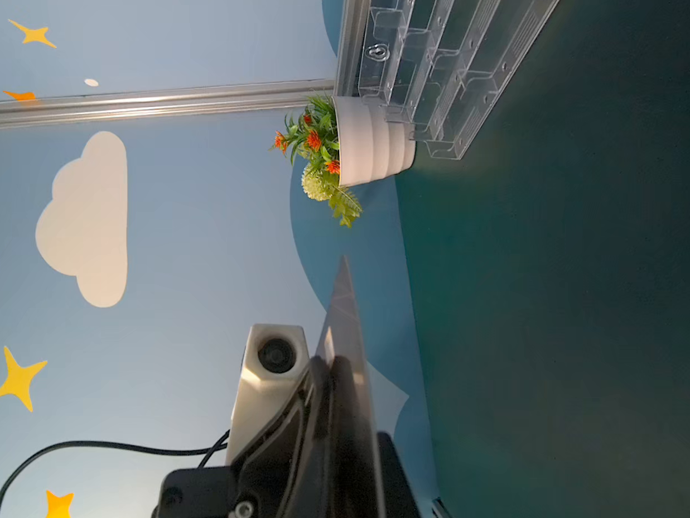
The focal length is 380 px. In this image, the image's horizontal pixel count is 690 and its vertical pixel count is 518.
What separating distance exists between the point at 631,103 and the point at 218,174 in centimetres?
66.2

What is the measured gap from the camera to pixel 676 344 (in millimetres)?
196

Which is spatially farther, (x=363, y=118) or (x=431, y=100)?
(x=363, y=118)

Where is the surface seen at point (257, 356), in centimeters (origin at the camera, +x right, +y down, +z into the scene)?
(-4.3, 4.4, 18.6)

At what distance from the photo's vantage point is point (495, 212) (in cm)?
35.9

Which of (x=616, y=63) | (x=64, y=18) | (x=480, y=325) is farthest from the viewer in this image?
(x=64, y=18)

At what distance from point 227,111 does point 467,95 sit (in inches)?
21.27

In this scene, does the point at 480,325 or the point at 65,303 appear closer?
the point at 480,325

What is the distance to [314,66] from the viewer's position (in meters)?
0.70

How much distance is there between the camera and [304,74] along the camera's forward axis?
0.72 meters

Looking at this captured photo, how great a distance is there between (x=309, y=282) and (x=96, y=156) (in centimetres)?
47.0

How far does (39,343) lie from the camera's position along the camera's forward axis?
658mm

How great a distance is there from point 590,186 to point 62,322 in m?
0.80

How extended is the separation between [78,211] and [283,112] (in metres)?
0.43

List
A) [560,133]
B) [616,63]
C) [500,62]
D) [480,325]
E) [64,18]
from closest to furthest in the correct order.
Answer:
[616,63] < [560,133] < [500,62] < [480,325] < [64,18]

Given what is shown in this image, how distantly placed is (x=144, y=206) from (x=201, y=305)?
0.686 feet

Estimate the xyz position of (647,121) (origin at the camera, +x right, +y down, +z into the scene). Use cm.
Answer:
(15.6, -6.7, 19.4)

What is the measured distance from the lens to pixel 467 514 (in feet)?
1.72

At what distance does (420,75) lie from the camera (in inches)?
14.11

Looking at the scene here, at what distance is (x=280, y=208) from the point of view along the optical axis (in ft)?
2.38

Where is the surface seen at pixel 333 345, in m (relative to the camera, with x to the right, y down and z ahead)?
(-0.003, 0.022, 0.106)

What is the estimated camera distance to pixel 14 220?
67.7 cm

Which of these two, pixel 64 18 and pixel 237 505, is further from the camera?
pixel 64 18
